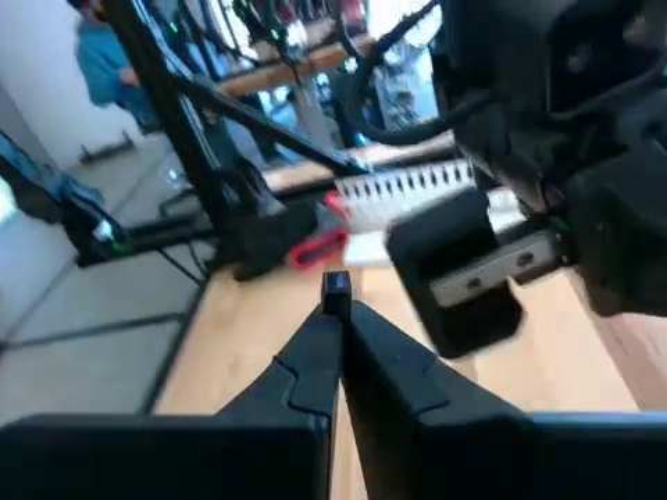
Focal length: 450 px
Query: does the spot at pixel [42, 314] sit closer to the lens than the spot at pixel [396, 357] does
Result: no
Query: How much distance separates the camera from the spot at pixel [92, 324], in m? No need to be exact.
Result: 2.1
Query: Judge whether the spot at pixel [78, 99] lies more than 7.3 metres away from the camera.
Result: no
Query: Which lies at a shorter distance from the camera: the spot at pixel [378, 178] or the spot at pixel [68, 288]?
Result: spot at pixel [378, 178]
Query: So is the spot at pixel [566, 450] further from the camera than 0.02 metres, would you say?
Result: yes
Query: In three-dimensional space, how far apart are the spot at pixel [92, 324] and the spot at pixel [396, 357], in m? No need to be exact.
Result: 2.4
